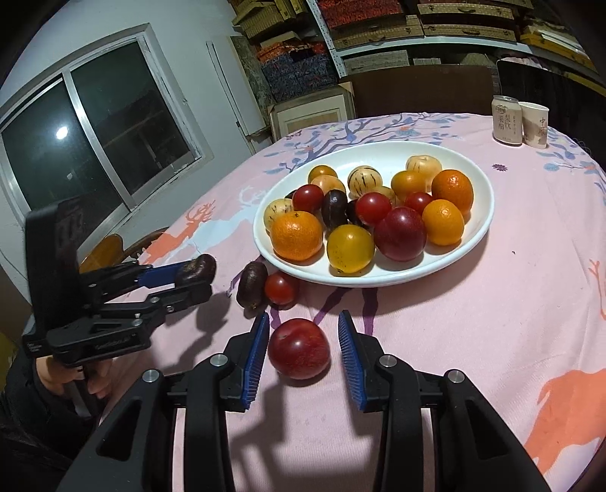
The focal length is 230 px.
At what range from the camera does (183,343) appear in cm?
20.1

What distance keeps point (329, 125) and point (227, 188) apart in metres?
0.38

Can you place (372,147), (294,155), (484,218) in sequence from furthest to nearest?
(294,155)
(372,147)
(484,218)

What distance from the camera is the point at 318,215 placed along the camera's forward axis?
221 millimetres

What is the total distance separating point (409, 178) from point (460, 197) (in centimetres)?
5.9

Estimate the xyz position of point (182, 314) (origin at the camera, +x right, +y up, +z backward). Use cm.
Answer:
(-13.7, -6.3, -23.2)

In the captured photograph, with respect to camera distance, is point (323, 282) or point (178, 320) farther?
point (178, 320)

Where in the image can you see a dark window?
(99,140)

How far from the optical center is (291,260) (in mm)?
207

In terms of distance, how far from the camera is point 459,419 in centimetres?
4.5

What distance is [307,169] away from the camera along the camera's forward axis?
31.8 cm

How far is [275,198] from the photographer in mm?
288

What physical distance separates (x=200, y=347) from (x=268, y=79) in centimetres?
186.3

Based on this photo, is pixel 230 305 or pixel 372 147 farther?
pixel 372 147

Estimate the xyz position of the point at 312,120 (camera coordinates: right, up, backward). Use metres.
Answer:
(0.049, 0.877, -1.309)

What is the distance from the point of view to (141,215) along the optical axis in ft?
3.40

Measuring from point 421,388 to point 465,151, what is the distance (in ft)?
1.26

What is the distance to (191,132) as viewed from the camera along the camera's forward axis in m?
1.19
